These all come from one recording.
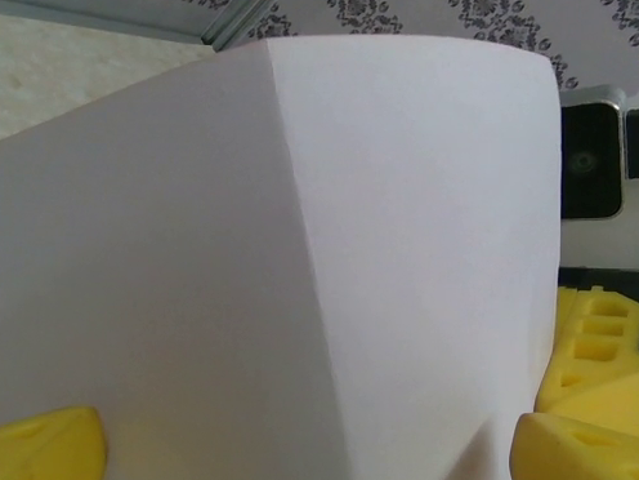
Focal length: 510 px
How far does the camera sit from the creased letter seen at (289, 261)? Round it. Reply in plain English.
0.08m from the camera.
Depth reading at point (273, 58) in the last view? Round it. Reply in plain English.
I'd estimate 0.07m.
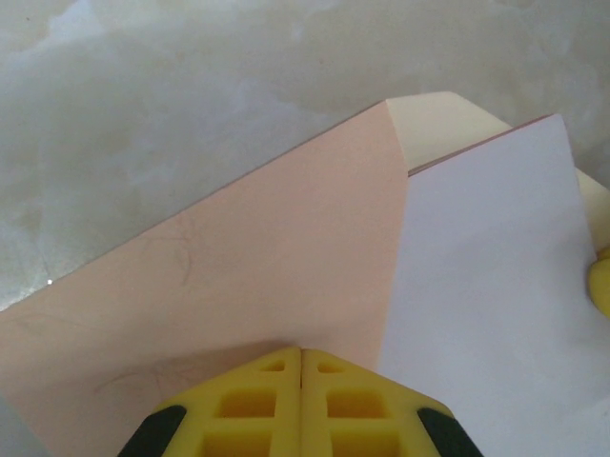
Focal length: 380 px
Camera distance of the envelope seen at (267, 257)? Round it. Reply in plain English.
About 0.09m.
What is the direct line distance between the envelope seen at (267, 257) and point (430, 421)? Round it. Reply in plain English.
Estimated: 0.05m.
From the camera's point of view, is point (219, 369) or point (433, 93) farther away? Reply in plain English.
Point (433, 93) is further.
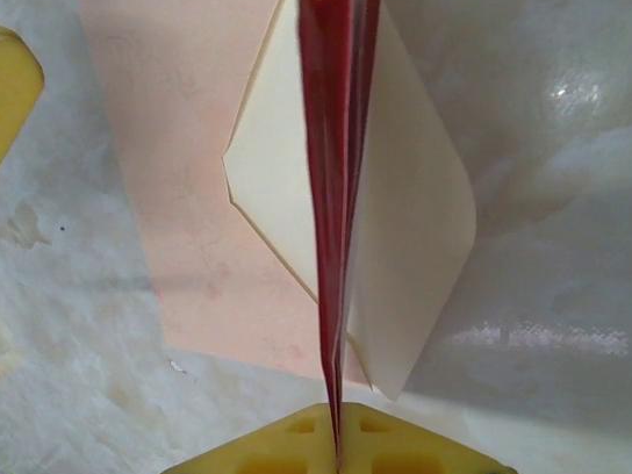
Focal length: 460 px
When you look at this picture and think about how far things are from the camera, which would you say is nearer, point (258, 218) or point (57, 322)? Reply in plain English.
Point (258, 218), by the look of it.
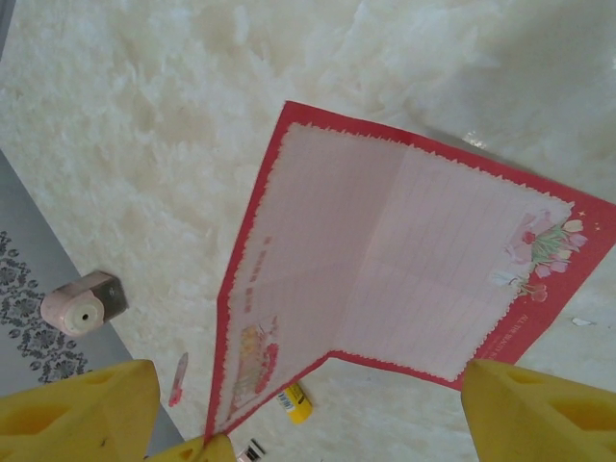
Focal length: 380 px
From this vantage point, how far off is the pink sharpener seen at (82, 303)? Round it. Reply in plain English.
Estimated at 0.49m.
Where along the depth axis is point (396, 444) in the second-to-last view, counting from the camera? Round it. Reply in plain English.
The camera is 0.07m from point (396, 444) in the second-to-last view.
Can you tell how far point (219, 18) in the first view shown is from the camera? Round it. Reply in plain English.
0.80m or so.
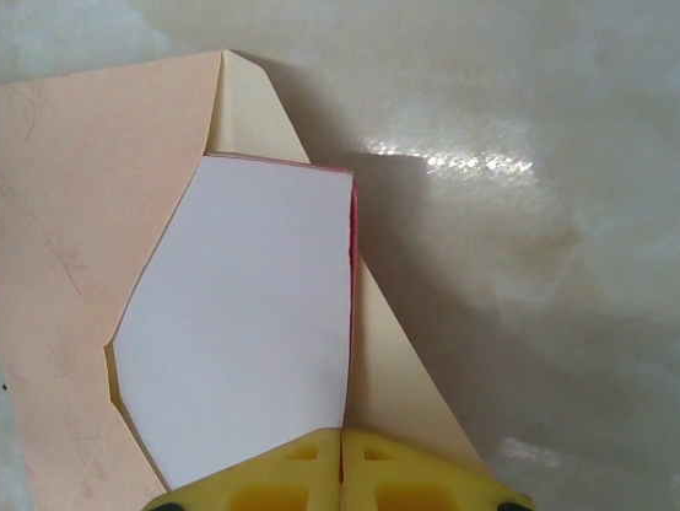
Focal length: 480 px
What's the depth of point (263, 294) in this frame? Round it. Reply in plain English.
Roughly 0.10m.
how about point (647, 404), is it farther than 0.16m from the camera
No.
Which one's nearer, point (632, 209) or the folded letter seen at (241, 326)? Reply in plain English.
Closer: point (632, 209)
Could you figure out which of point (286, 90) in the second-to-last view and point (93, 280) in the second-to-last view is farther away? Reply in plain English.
The farther one is point (93, 280) in the second-to-last view.
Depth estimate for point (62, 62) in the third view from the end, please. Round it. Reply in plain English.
It's 0.20m away.
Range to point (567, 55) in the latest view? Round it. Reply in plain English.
0.08m, roughly.
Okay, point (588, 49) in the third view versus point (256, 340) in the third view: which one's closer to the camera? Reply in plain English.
Closer: point (588, 49) in the third view
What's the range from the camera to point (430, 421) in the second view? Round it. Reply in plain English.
The camera is 0.06m from point (430, 421) in the second view.
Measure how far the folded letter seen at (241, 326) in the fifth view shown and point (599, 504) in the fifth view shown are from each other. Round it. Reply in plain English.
Close to 0.08m.
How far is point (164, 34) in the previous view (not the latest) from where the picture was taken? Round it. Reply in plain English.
Its depth is about 0.32m.
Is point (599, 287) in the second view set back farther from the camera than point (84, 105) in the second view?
Yes.
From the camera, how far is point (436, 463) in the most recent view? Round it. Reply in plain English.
Roughly 0.07m.
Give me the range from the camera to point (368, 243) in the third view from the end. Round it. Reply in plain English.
I'd say 0.14m.
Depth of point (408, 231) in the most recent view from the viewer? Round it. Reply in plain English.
Somewhere near 0.09m.
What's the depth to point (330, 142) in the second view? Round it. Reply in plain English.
I'd estimate 0.09m.
